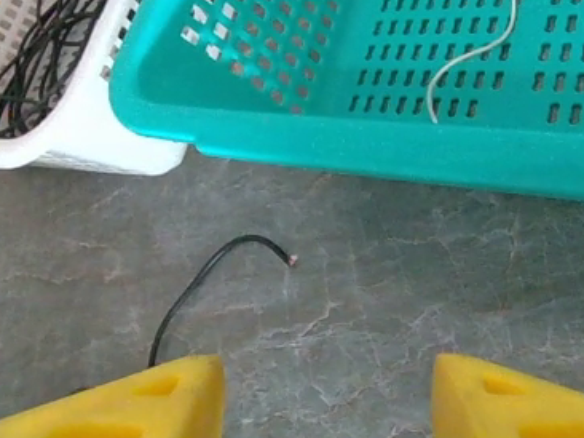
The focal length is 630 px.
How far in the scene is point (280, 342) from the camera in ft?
0.96

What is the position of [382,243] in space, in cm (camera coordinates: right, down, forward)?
(4.1, 1.1, 28.2)

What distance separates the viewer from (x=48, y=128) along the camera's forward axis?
26.1cm

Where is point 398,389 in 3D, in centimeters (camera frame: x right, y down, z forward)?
(4.3, 6.8, 25.7)

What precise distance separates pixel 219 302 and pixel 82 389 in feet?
0.30

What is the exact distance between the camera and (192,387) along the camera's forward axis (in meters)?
0.08

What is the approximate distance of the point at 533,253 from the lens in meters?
0.24

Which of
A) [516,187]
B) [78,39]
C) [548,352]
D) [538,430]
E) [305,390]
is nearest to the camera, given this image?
[538,430]

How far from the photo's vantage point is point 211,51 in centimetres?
29.7

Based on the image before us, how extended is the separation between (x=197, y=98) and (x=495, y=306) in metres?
0.15

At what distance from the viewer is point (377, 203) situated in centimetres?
29.1

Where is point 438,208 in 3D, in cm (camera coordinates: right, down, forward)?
(6.5, -0.5, 27.3)

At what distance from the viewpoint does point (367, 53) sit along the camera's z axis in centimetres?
32.0

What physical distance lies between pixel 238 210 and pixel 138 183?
8.3 centimetres

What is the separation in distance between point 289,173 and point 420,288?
96 millimetres

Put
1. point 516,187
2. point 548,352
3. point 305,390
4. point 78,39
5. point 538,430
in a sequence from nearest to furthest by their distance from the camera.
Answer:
point 538,430
point 516,187
point 548,352
point 305,390
point 78,39

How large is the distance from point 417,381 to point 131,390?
0.624ft

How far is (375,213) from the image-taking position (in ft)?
0.95

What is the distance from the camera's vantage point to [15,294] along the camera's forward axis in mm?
403

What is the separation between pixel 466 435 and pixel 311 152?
0.400ft

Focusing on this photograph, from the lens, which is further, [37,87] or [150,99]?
[37,87]

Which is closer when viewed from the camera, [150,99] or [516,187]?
[516,187]

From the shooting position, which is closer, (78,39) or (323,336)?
(323,336)
